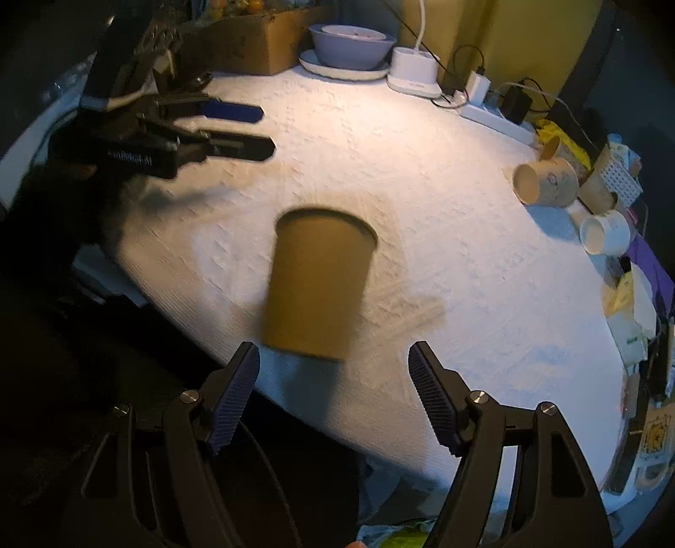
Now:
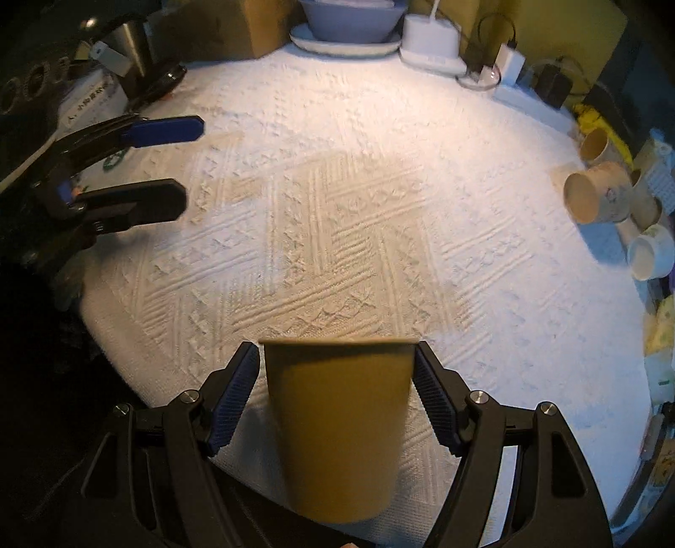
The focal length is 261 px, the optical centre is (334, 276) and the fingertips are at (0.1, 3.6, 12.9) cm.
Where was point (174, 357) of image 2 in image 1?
[197, 269]
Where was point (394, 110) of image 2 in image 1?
[377, 120]
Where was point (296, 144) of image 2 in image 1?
[301, 138]
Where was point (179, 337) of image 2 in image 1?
[202, 256]
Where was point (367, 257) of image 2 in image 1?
[349, 208]
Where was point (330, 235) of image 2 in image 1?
[323, 194]
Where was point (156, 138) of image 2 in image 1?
[225, 113]
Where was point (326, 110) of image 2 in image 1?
[325, 118]
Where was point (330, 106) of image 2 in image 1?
[328, 115]
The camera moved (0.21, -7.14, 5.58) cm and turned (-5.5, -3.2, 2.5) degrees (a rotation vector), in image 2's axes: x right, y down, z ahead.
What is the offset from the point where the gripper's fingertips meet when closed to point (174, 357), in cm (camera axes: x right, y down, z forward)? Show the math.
In image 1: (197, 269)
Lens distortion: too large to triangulate
Estimated depth ≈ 14.0 cm
Right of the camera ≈ -10.3 cm
Down from the camera ≈ 5.3 cm
From the fingertips = (right, down, depth) - fingertips = (-10.3, 5.3, 14.0) - (0.1, 3.6, 12.9) = (-10.4, 1.7, 1.1) cm
If I closed now, would that point be between the fingertips? no
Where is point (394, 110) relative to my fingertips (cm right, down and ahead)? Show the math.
In image 1: (377, 120)
Lens distortion: too large to triangulate
Estimated depth ≈ 22.3 cm
Right of the camera ≈ 6.2 cm
Down from the camera ≈ -17.1 cm
From the fingertips = (right, down, depth) - fingertips = (6.2, -17.1, 22.3) - (0.1, 3.6, 12.9) = (6.1, -20.7, 9.4) cm
If I closed now, would that point be between the fingertips? no
